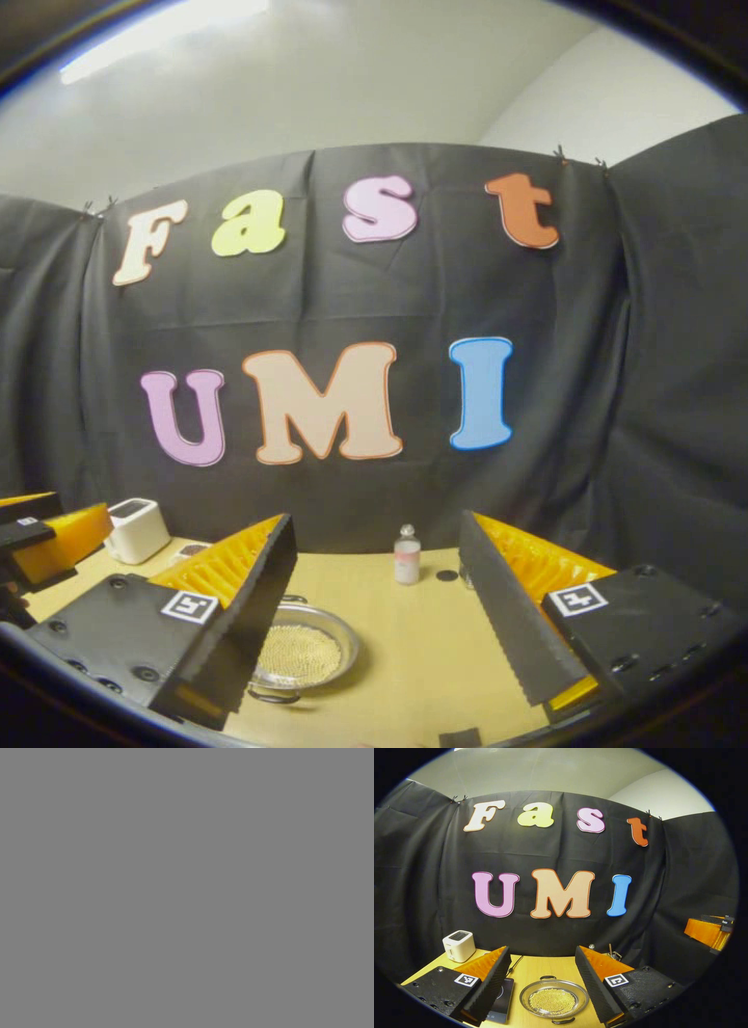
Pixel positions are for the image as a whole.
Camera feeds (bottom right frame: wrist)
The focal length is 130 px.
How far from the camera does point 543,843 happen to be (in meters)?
0.69

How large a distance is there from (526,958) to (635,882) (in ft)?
2.86

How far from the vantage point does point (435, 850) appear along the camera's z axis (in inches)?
21.89

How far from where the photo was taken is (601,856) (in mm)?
721

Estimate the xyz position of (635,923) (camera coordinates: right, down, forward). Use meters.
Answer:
(0.512, 0.262, 0.759)

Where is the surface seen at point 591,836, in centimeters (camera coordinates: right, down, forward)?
(18.6, -34.9, 71.4)

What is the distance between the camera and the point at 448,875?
63.2 cm

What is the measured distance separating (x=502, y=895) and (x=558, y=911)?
0.33m

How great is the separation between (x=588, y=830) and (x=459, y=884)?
0.89 metres

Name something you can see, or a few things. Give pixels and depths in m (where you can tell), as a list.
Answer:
- white toaster (459, 945): 0.482 m
- stick (609, 947): 0.702 m
- black induction cooktop (503, 995)
- wooden table (531, 967): 0.603 m
- shallow round pot (554, 1000)

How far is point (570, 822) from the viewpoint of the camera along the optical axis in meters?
0.70

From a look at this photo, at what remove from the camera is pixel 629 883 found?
0.74 meters

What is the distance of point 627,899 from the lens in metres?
0.75

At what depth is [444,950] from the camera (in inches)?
22.92

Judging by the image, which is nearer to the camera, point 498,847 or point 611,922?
point 498,847

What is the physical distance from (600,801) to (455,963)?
150.6 cm
